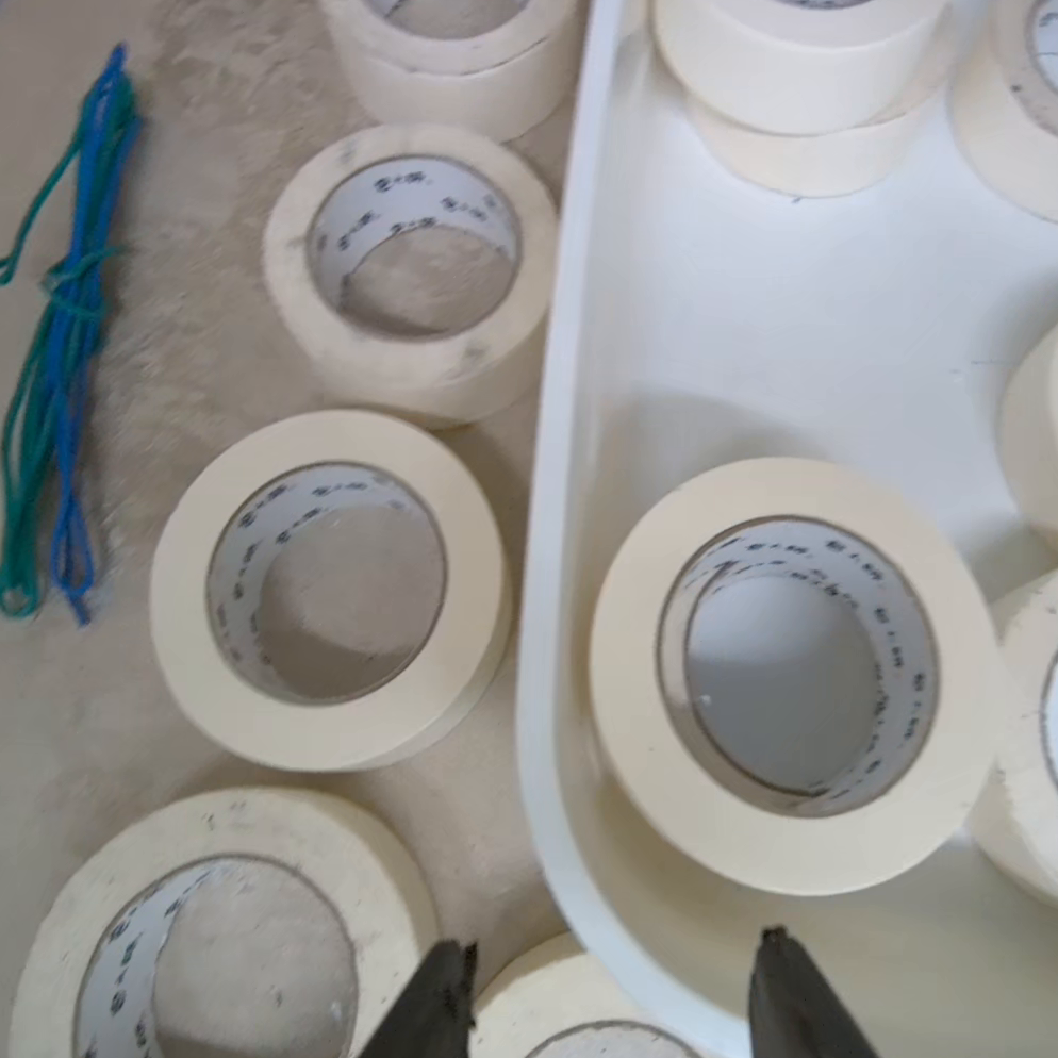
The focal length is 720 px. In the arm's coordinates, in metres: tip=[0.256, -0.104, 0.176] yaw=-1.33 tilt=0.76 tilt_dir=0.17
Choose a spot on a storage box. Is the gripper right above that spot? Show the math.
Storage box: at (824, 314)
Where the gripper would land: (602, 906)
Gap right in the picture ≈ 0.099 m
Gap up in the picture ≈ 0.214 m
Picture right, in the arm's axes = (cos(yaw), sin(yaw)) = (cos(-1.33), sin(-1.33)) = (0.238, -0.971)
Picture up, in the arm's axes = (-sin(yaw), cos(yaw)) = (0.971, 0.238)
Move = gap right * picture right + gap up * picture up = 0.099 * (0.238, -0.971) + 0.214 * (0.971, 0.238) = (0.231, -0.045) m
Target = tip + move = (0.256, -0.104) + (0.231, -0.045) = (0.487, -0.149) m
Distance to move = sqrt(0.231^2 + (-0.045)^2) = 0.235 m
Lined up (within 0.02 m)? 0.235 >= 0.02, so no
